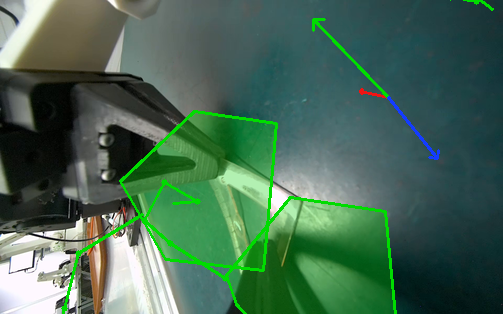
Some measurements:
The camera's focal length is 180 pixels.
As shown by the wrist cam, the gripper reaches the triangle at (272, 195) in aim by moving up.
